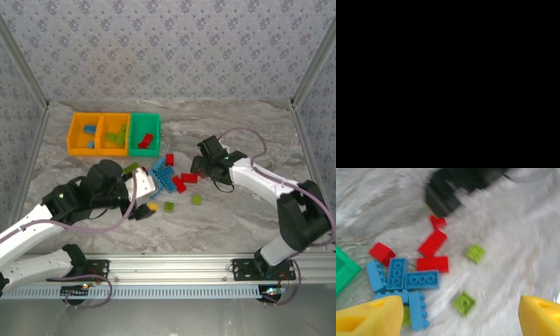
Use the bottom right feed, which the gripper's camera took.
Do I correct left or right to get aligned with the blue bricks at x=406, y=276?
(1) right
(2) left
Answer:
2
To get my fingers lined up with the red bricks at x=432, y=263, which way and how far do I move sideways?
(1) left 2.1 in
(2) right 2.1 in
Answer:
1
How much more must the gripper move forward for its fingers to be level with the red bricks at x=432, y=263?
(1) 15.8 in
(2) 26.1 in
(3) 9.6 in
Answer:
3
